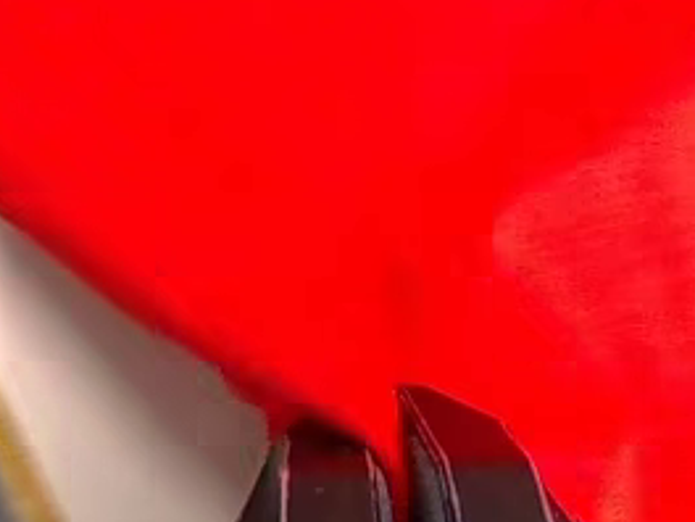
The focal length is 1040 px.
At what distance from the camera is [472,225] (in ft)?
0.355

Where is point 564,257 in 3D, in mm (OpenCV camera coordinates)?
(23, 0, 110)

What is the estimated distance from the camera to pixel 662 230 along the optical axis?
0.367ft

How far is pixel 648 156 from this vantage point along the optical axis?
11.4cm

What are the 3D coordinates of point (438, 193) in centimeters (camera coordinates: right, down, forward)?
(0.9, -0.7, 10.8)

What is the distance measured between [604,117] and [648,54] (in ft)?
0.033

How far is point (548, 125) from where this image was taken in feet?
0.369

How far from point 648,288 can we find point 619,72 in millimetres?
24

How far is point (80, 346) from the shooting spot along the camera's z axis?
4.19 inches

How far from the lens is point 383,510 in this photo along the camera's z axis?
0.074 m

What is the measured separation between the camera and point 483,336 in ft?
0.351

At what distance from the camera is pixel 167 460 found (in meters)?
0.104

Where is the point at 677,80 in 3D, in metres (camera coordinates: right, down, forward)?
(0.037, -0.020, 0.117)

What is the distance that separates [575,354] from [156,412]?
1.72 inches

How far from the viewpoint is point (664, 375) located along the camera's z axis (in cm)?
10.9
